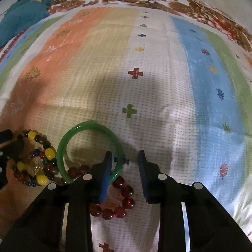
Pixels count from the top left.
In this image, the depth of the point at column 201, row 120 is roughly 13.0 cm.
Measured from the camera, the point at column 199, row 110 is 13.4 cm away.
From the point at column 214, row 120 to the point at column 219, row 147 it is 3.6 cm.
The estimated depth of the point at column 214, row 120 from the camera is 13.0 cm.
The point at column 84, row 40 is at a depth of 18.2 cm.
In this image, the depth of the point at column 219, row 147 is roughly 12.0 cm.
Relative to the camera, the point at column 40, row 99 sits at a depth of 14.2 cm.
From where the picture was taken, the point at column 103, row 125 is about 13.0 cm away.
